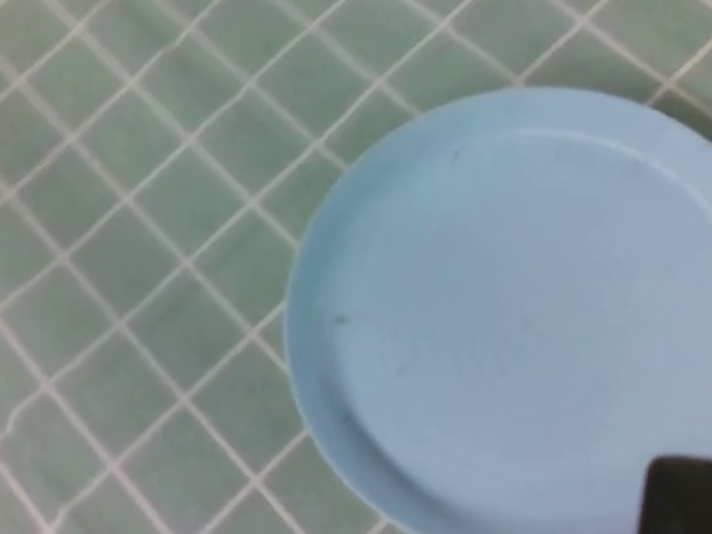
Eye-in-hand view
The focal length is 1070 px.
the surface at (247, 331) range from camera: 47.0cm.
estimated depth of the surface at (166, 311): 48.2cm.
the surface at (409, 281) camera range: 45.9cm.
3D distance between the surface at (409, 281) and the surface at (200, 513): 13.0cm.
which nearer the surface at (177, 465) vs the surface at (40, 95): The surface at (177, 465).
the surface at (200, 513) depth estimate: 44.5cm.
